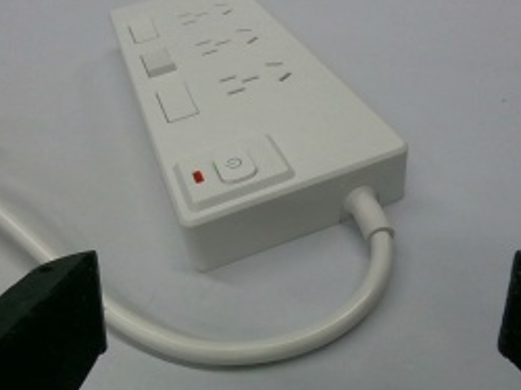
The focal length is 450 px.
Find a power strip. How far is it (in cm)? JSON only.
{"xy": [271, 140], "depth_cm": 17.3}
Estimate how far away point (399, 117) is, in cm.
21.3
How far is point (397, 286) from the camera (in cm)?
15.2
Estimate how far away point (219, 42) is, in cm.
23.6
